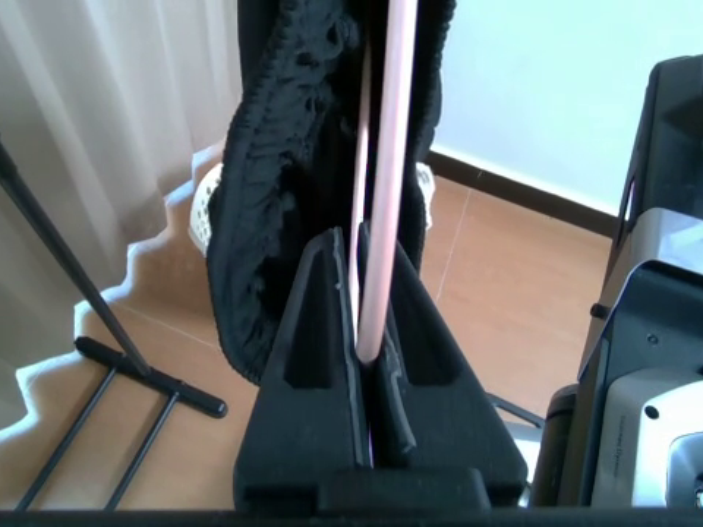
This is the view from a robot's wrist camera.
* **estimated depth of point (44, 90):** 738 millimetres
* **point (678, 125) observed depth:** 398 millimetres
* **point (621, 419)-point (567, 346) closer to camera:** point (621, 419)
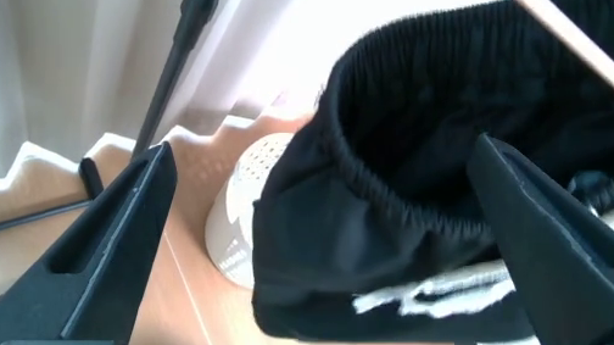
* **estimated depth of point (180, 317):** 1009 millimetres
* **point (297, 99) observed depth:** 1412 millimetres
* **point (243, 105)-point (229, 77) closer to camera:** point (229, 77)
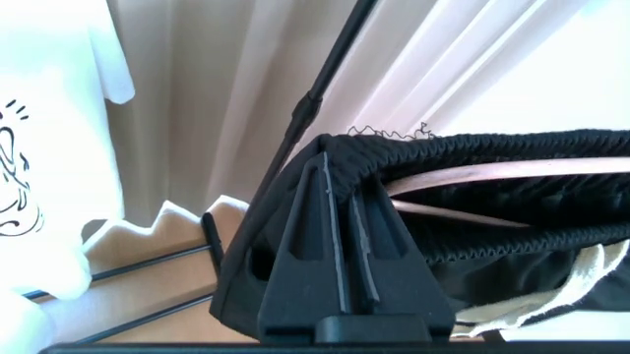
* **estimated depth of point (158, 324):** 938 millimetres
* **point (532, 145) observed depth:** 141 millimetres
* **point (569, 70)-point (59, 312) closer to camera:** point (59, 312)
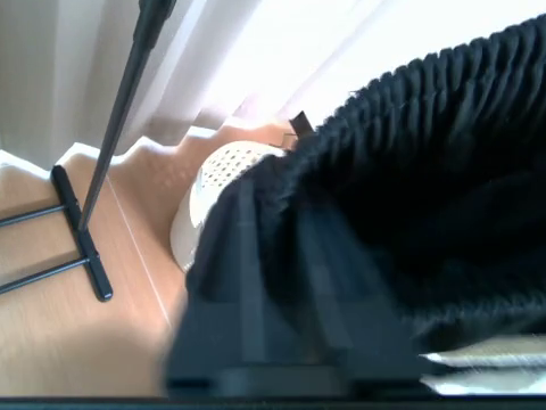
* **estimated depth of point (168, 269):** 1076 millimetres
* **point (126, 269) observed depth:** 1014 millimetres
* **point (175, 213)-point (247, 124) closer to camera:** point (175, 213)
